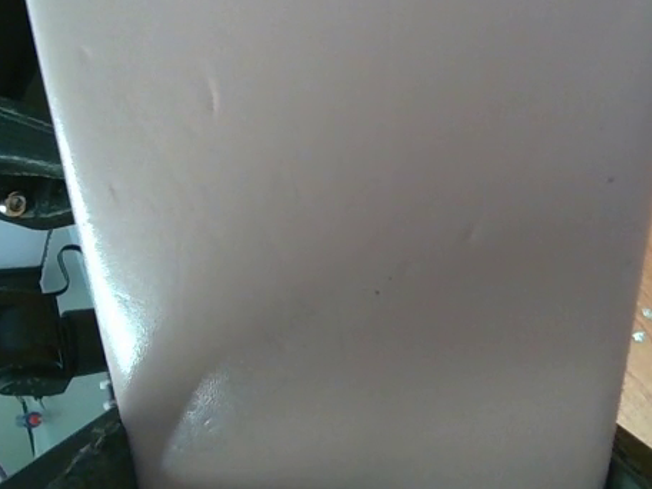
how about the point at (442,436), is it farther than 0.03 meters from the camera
Yes
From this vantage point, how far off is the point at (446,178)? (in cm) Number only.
6.2
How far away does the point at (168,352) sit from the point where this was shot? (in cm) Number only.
7.4
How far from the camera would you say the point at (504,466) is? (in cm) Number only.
7.3
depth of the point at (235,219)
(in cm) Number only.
6.6
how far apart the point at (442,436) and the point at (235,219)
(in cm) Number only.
3.9
